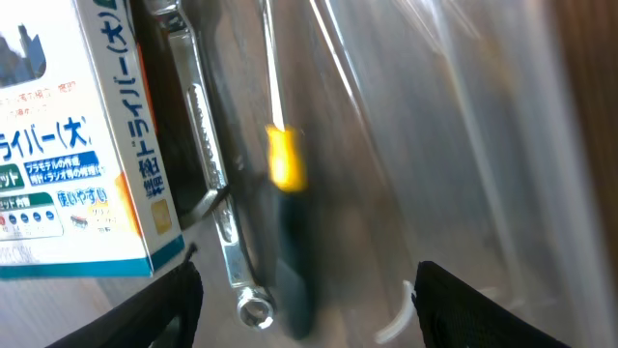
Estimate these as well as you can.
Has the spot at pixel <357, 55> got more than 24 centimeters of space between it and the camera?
nope
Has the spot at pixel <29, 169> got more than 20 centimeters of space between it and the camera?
nope
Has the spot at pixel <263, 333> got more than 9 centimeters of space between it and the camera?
yep
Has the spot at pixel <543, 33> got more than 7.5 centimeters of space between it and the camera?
yep
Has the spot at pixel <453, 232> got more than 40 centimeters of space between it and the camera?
nope
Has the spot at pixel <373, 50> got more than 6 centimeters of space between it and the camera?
yep
